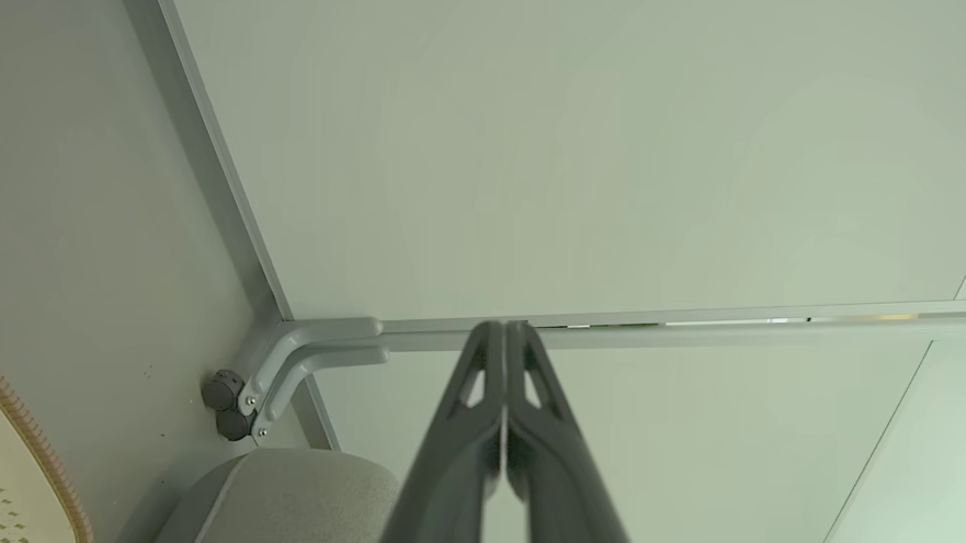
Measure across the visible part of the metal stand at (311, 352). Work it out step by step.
Real size: about 28.5 cm
Endpoints: (216, 412), (368, 318)
Size in pixels = sqrt((368 - 216)^2 + (412 - 318)^2) = 179 px
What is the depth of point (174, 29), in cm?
66.9
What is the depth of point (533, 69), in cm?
68.3
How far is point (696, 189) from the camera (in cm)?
77.6
